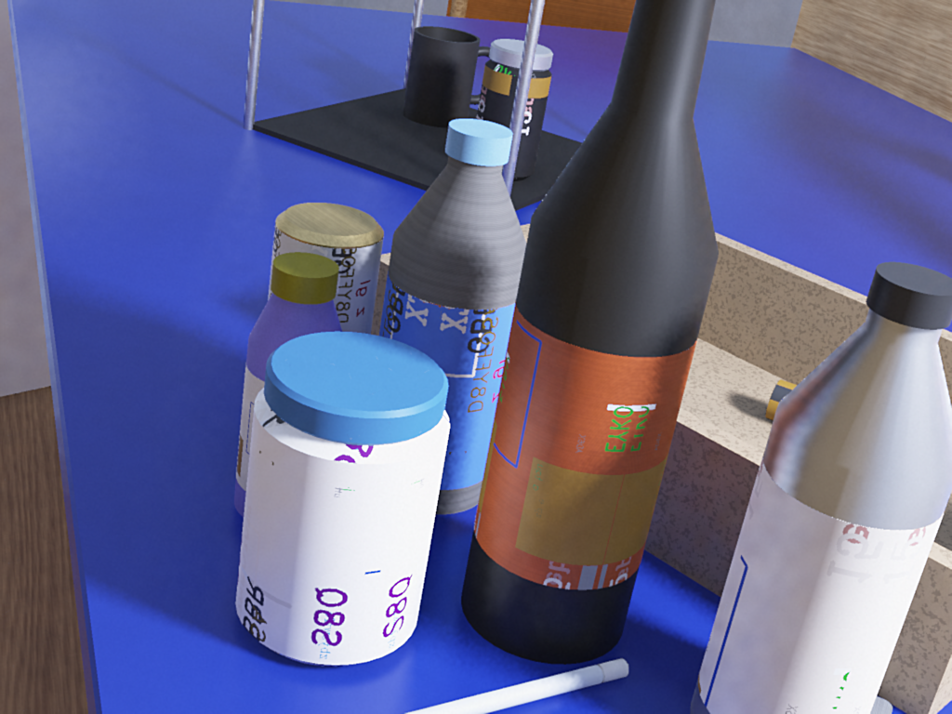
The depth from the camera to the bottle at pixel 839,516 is 18.1 in.
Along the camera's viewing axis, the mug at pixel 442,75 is 49.6 in out.
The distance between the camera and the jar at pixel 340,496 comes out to 19.3 in.
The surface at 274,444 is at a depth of 19.5 in.
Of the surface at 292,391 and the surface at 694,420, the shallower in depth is the surface at 292,391.
